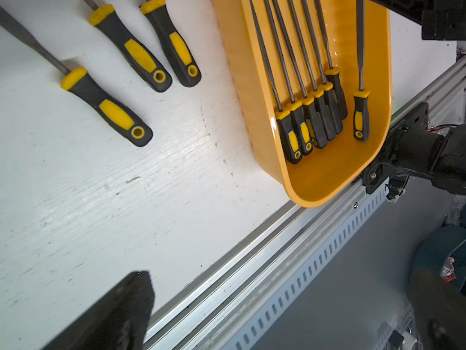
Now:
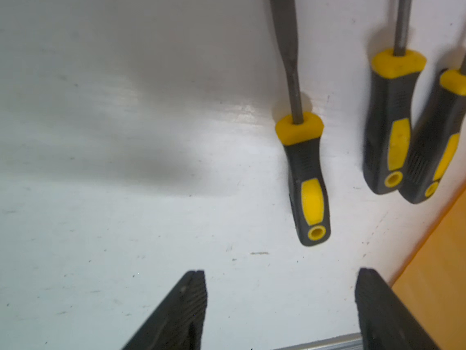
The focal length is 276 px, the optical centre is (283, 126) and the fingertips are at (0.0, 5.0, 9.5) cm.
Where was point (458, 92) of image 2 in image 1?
[147, 10]
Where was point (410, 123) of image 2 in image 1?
[139, 40]
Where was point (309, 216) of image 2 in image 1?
[123, 124]
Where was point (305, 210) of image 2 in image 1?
[116, 121]
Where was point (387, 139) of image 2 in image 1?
[129, 55]
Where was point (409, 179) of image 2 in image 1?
[175, 72]
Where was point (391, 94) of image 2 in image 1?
[109, 31]
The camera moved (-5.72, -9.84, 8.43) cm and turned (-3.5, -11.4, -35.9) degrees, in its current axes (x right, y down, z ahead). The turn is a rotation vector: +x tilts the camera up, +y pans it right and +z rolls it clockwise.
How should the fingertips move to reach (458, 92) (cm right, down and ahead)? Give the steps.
Same point in image 1: (147, 10)
Lens distortion: small
Without the rotation = (147, 10) rotated by (3.5, 11.4, 35.9) degrees = (298, -45)
Shift in x = 298 - 458 = -160 px
Pixels from centre = 298 - 283 = 15 px
Depth = (focal length * move right - pixels from centre * move ahead) / shift = (276 * (-5.72) - 15 * 8.43) / (-160) = (-1578.72 - 126.45) / (-160) = -1705.17 / (-160) = 10.7 cm
Right of the camera = (x - centre x) * depth / focal length = (458 - 283) * 10.7 / 276 = 6.8 cm
Down from the camera = (y - centre y) * depth / focal length = (92 - 126) * 10.7 / 276 = -1.3 cm
From the fingertips = (right, down, depth) - fingertips = (6.8, -1.3, 10.7) - (0.0, 5.0, 9.5) = (6.8, -6.3, 1.2) cm
Between the fingers? no
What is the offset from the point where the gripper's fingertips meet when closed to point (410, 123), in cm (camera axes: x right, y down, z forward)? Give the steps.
Same point in image 1: (139, 40)
Lens distortion: small
Without the rotation = (139, 40) rotated by (3.5, 11.4, 35.9) degrees = (275, -23)
Shift in y = -23 - 123 = -146 px
Pixels from centre = -23 - 126 = -149 px
Depth = (focal length * move down - pixels from centre * move ahead) / shift = (276 * (-9.84) - (-149) * 8.43) / (-146) = (-2715.84 - (-1256.07)) / (-146) = -1459.77 / (-146) = 10.0 cm
Right of the camera = (x - centre x) * depth / focal length = (410 - 283) * 10.0 / 276 = 4.6 cm
Down from the camera = (y - centre y) * depth / focal length = (123 - 126) * 10.0 / 276 = -0.1 cm
From the fingertips = (right, down, depth) - fingertips = (4.6, -0.1, 10.0) - (0.0, 5.0, 9.5) = (4.6, -5.1, 0.5) cm
Between the fingers? no
